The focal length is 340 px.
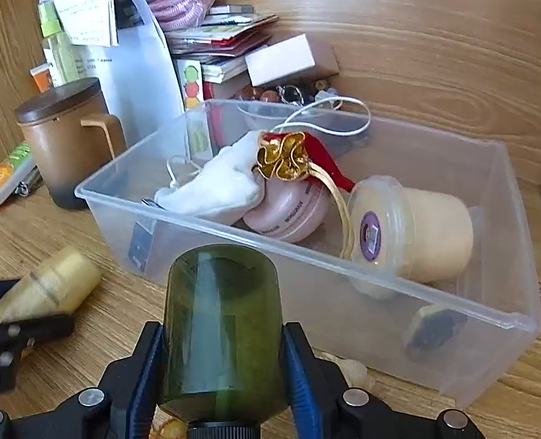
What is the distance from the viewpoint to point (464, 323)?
11.4 cm

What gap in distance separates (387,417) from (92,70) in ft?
1.397

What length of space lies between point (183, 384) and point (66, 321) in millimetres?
141

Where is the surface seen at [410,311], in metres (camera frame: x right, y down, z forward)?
(0.057, 0.035, 0.126)

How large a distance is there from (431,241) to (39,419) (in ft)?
0.603

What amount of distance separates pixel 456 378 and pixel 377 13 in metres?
0.325

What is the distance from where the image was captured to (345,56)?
338 mm

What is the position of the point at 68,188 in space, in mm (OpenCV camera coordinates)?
(-188, -33, 281)

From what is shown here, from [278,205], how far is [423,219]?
8.4 centimetres

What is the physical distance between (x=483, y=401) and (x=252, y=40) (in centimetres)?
36.0

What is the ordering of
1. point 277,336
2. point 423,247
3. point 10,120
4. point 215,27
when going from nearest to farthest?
point 277,336
point 423,247
point 215,27
point 10,120

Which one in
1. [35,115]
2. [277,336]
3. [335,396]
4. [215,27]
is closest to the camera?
[335,396]

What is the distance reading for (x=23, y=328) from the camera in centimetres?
15.1

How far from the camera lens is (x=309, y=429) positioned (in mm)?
70

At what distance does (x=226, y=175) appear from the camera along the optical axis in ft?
0.646

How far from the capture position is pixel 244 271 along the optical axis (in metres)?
0.113

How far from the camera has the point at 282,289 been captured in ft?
0.518

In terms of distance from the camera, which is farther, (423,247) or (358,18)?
(358,18)

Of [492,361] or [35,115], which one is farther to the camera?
[35,115]

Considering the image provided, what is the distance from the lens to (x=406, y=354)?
0.480 feet

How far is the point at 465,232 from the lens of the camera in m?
0.177

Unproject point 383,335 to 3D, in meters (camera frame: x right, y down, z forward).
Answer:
(0.053, 0.052, 0.145)

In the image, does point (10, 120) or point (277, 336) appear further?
point (10, 120)
